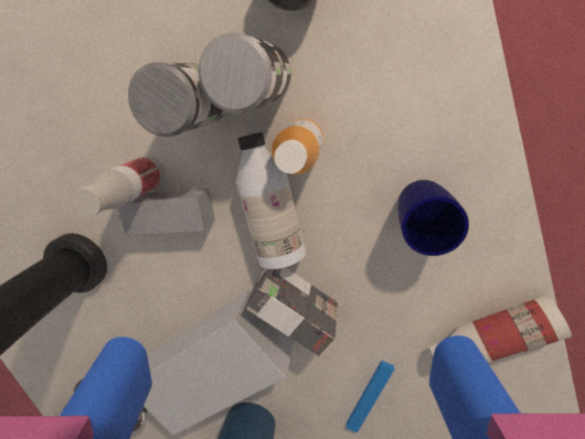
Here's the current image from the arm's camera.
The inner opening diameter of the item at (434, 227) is 6 cm.
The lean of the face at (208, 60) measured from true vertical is 89 deg.
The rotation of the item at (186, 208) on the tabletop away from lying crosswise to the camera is 7 deg.
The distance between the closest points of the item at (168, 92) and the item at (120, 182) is 8 cm.
